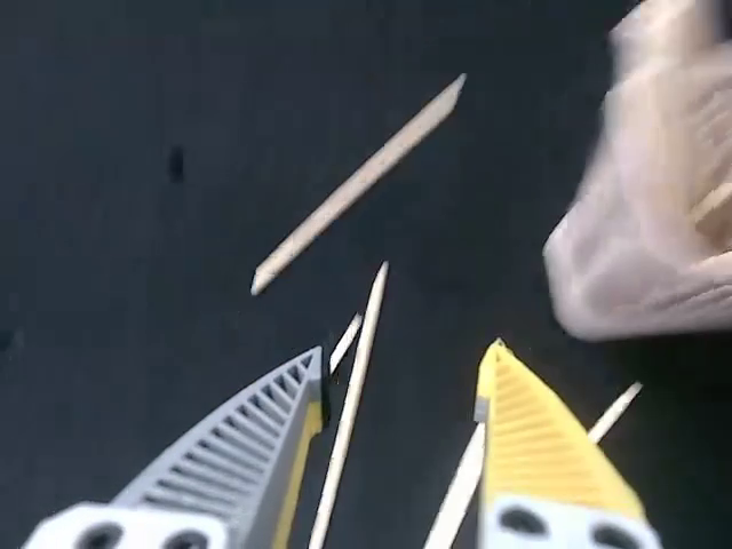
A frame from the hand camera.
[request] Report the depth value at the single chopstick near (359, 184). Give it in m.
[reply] 0.32
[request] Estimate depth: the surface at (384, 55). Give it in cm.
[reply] 33
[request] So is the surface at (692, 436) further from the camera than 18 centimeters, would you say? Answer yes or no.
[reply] yes
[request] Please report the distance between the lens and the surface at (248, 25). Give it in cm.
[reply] 35
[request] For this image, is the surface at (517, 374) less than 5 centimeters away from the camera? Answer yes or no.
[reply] no
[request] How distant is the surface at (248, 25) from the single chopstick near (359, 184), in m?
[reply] 0.14
